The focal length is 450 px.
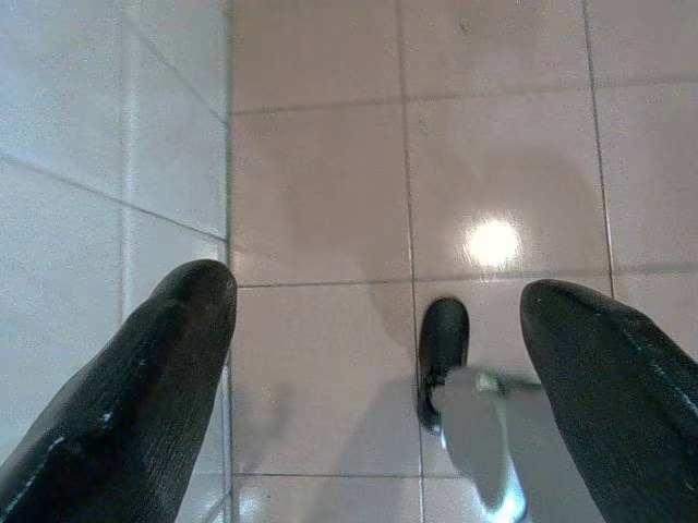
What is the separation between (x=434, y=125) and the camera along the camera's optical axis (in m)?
0.67

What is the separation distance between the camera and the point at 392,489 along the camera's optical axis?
2.100 ft

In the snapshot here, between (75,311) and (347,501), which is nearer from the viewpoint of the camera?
(75,311)

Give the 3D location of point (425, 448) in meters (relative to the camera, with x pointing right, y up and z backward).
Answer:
(0.105, -0.268, -0.638)

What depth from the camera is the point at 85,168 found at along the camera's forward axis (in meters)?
0.38

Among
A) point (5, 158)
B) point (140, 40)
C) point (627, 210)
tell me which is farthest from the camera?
point (627, 210)

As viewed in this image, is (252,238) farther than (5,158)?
Yes

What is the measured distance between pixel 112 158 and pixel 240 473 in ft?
1.59

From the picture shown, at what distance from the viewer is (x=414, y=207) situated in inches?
25.98

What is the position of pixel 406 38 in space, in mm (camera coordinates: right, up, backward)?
(82, 348, -679)

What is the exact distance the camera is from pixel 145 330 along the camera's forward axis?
0.227 feet

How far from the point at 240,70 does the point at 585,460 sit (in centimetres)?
74.0

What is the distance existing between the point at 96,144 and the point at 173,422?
1.317ft

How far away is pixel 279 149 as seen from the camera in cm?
68.5

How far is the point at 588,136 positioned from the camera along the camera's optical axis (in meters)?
0.65

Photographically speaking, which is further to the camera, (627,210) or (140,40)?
(627,210)

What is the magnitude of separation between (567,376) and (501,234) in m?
0.59

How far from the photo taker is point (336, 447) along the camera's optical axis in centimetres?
65.0

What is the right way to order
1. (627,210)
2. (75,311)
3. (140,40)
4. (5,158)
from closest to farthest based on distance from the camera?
(5,158), (75,311), (140,40), (627,210)

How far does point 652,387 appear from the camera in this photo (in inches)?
2.48

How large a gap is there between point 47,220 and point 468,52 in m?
0.60

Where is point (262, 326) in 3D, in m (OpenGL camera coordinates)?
(-0.138, -0.095, -0.669)

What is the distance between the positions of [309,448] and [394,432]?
12.9 centimetres
